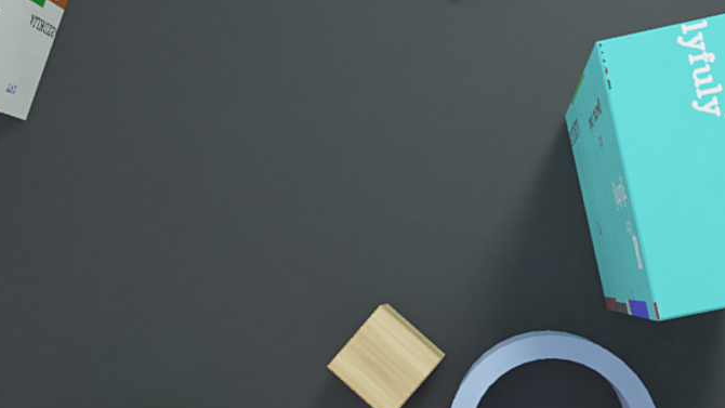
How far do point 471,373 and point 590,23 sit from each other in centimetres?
18.8

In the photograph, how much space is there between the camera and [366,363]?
0.525 meters

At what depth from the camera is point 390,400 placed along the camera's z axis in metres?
0.522

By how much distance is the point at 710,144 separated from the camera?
14.96 inches

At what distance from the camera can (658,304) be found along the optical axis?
0.378 m

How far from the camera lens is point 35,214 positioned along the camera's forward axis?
589 mm

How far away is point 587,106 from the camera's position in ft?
1.495

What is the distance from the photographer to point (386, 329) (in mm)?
525

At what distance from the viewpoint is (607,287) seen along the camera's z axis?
527mm

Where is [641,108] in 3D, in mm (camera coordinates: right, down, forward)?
(96, -33, 384)

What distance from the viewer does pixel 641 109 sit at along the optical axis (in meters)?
0.384

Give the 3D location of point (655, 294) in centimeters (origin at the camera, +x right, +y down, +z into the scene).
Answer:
(10.0, 3.1, 37.9)

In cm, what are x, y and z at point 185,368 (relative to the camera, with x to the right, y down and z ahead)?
(-9.0, 8.4, 57.4)
